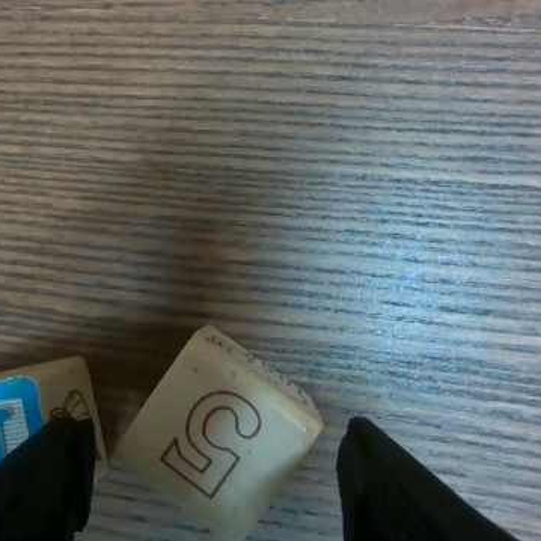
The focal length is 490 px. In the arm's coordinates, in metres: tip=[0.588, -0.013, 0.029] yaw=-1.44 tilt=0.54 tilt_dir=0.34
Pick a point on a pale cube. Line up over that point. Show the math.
Pale cube: pixel (220, 437)
Where the gripper would land: (194, 445)
Error right in the picture ≈ 0.005 m
Error up in the picture ≈ 0.003 m
Picture right, in the arm's axes = (cos(yaw), sin(yaw)) = (cos(-1.44), sin(-1.44)) = (0.130, -0.991)
Picture up, in the arm's axes = (-sin(yaw), cos(yaw)) = (0.991, 0.130)
Move = error right * picture right + error up * picture up = 0.005 * (0.130, -0.991) + 0.003 * (0.991, 0.130) = (0.004, -0.005) m
Target = tip + move = (0.588, -0.013) + (0.004, -0.005) = (0.592, -0.018) m
Distance to move = sqrt(0.004^2 + (-0.005)^2) = 0.006 m
Lined up to begin with (within 0.02 m)? 0.006 < 0.02, so yes
